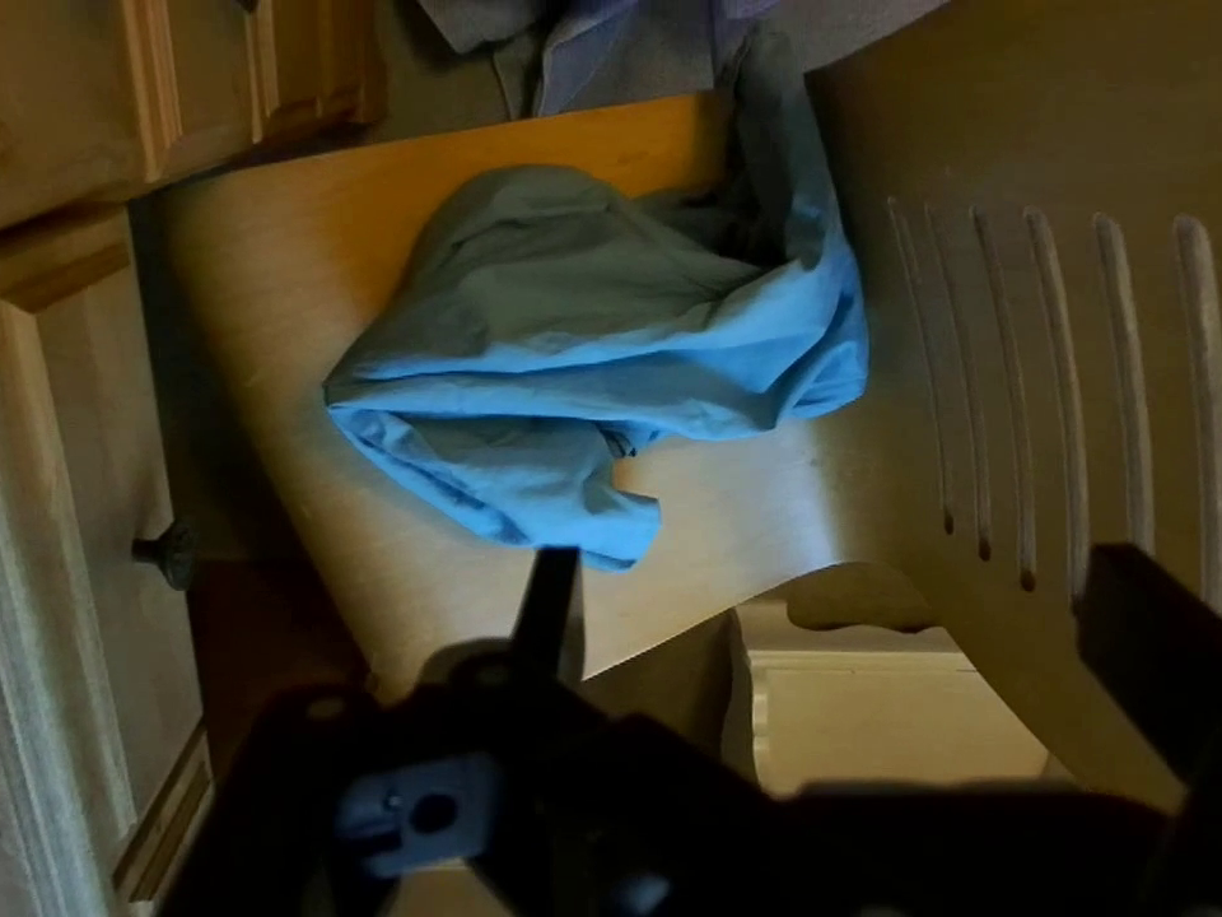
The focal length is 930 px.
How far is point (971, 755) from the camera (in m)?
1.218
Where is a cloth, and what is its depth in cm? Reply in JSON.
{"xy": [610, 322], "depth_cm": 48.4}
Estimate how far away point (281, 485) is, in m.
0.653
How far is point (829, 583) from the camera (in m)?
1.176
